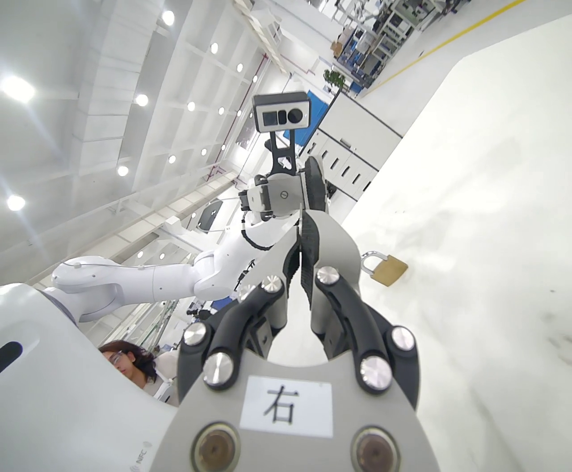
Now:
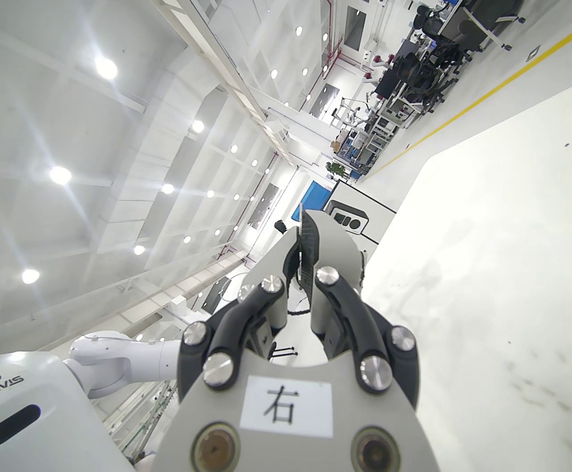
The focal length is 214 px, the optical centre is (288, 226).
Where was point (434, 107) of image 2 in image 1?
[458, 7]
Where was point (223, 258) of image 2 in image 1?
[213, 180]
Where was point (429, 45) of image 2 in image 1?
out of view
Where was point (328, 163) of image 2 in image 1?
[326, 71]
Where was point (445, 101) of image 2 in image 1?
[471, 1]
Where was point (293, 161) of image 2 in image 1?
[286, 67]
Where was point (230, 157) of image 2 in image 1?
[210, 59]
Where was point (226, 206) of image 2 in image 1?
[211, 121]
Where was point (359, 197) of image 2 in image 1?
[360, 114]
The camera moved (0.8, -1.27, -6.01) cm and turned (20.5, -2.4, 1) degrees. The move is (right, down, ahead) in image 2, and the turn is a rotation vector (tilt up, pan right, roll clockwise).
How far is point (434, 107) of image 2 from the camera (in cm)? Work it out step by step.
In image 1: (458, 7)
Lens distortion: too large to triangulate
Depth ≈ 366.8 cm
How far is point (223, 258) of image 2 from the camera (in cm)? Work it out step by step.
In image 1: (213, 180)
Lens distortion: small
Without the rotation = (213, 180) rotated by (-20.5, 2.4, -1) degrees = (224, 259)
Shift in x = 224 - 223 = 1 px, too small to triangulate
Depth ≈ 624.7 cm
